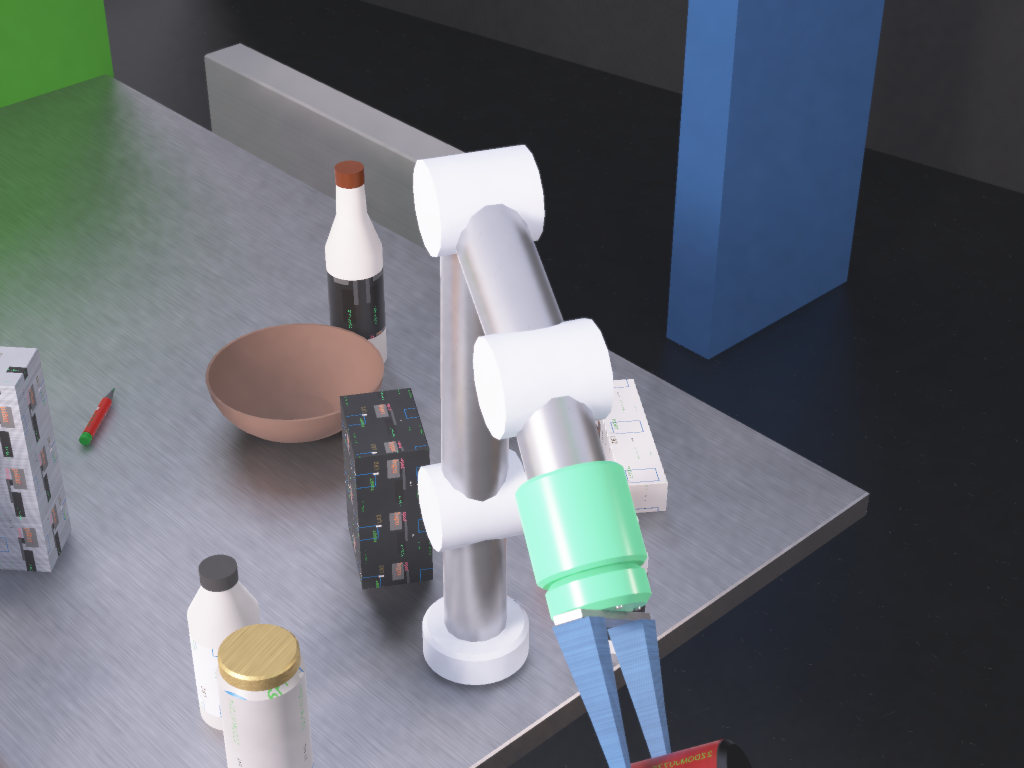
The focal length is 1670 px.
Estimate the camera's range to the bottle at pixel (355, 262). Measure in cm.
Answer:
173
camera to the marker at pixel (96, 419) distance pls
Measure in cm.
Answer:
172
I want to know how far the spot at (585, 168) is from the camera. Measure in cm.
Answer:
379
